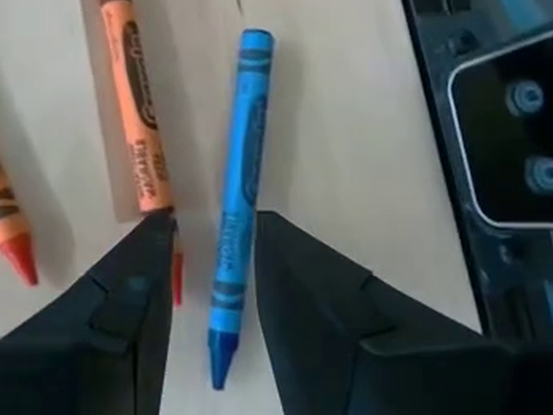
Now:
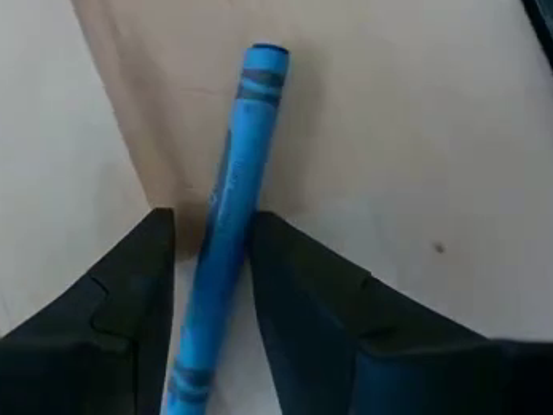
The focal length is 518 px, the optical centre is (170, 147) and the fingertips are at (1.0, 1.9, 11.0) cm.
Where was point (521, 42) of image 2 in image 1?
[415, 106]
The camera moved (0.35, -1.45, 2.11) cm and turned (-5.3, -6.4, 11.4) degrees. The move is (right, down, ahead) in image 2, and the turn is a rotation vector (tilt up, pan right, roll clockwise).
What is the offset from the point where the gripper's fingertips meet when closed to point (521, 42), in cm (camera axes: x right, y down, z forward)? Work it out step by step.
Match in image 1: (415, 106)
Lens distortion: small
With the camera's turn undone = (415, 106) rotated by (5.3, 6.4, -11.4) degrees = (475, -4)
Shift in x = 475 − 521 = -46 px
Pixels from centre = 475 − 170 = 305 px
Depth = (focal length × move right − pixels from centre × move ahead) ÷ shift = (518 × 0.35 − 305 × 2.11) ÷ (-46) = (181.3 − 643.55) ÷ (-46) = -462.25 ÷ (-46) = 10.0 cm
Right of the camera = (x − centre x) × depth ÷ focal length = (521 − 170) × 10.0 ÷ 518 = 6.8 cm
Down from the camera = (y − centre y) × depth ÷ focal length = (42 − 147) × 10.0 ÷ 518 = -2.0 cm
From the fingertips = (right, down, depth) − fingertips = (6.8, -2.0, 10.0) − (1.0, 1.9, 11.0) = (5.8, -3.9, -1.0) cm
Between the fingers? no
